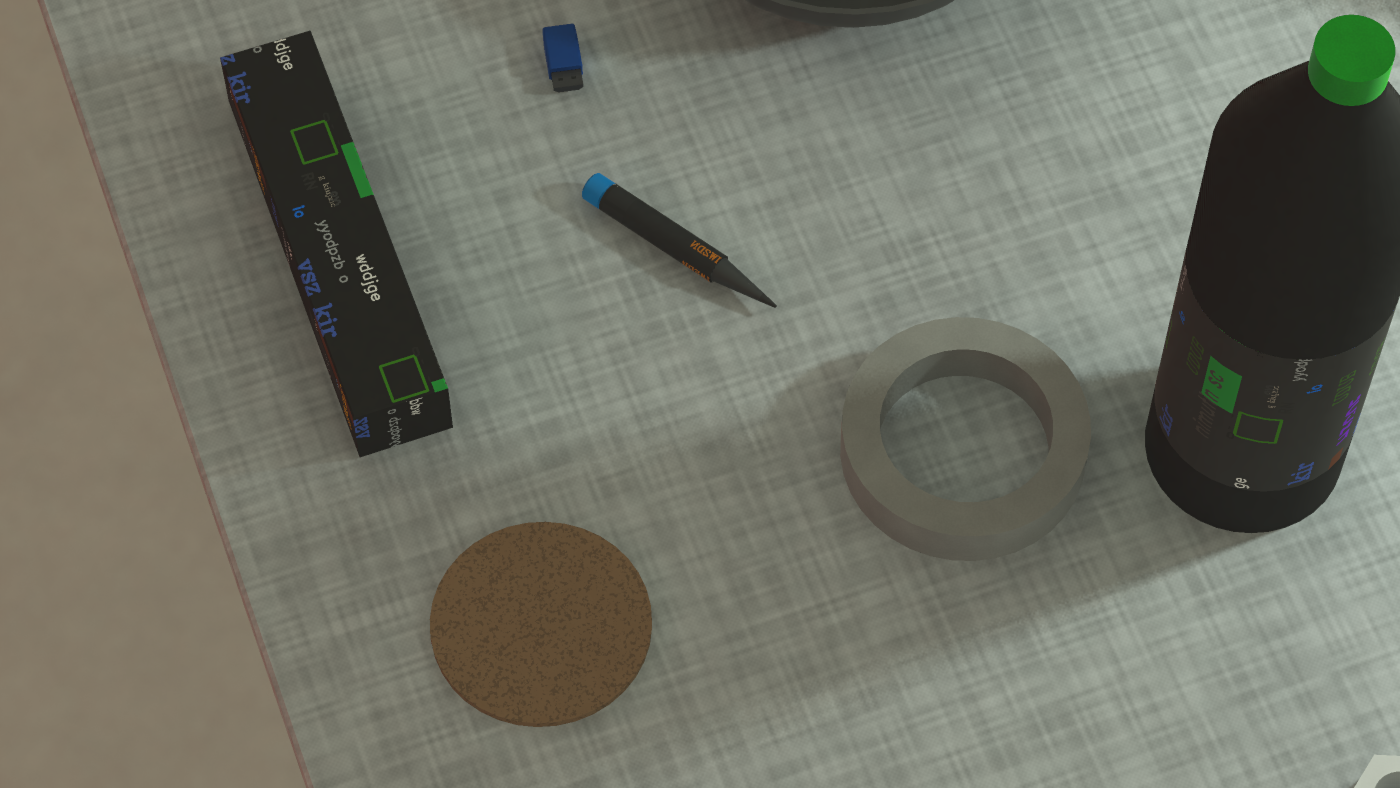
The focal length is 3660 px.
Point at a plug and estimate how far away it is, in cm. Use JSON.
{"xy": [563, 57], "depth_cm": 170.8}
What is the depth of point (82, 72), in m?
1.716
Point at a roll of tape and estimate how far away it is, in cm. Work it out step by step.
Position in the image: (978, 359)
Opposite edges: (842, 414), (1085, 463)
Size in pixels = sqrt((1085 - 842)^2 + (463 - 414)^2) = 248 px
Actual size ≈ 10.7 cm
Distance = focal length * actual size / size in pixels = 3660 * 10.7 / 248 = 157.9 cm
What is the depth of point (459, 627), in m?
1.573
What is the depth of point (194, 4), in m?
1.735
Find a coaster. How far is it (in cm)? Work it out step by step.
Position in the image: (540, 624)
Opposite edges: (430, 624), (651, 624)
Size in pixels = 651 - 430 = 221 px
Actual size ≈ 9.5 cm
Distance = focal length * actual size / size in pixels = 3660 * 9.5 / 221 = 157.3 cm
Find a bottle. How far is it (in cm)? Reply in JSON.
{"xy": [1283, 288], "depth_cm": 142.0}
